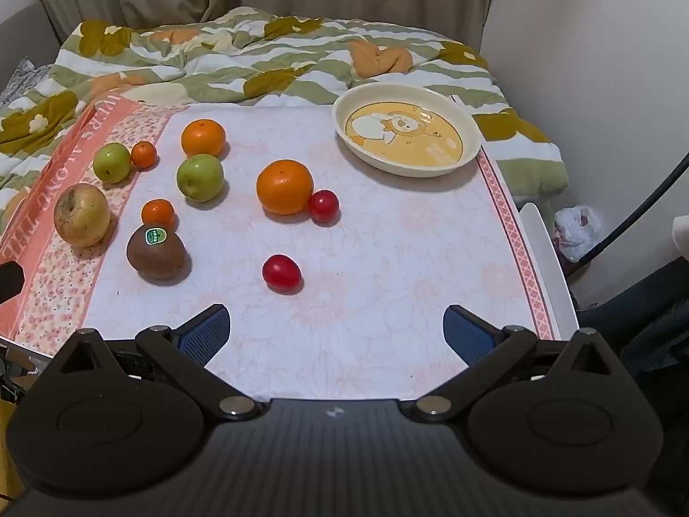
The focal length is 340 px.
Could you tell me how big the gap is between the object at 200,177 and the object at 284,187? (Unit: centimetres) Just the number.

4.6

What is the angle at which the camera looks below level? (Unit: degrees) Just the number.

58

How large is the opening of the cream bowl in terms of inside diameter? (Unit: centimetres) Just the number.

19.4

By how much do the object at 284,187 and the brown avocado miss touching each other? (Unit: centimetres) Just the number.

9.0

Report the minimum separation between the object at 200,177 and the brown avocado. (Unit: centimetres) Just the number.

6.0

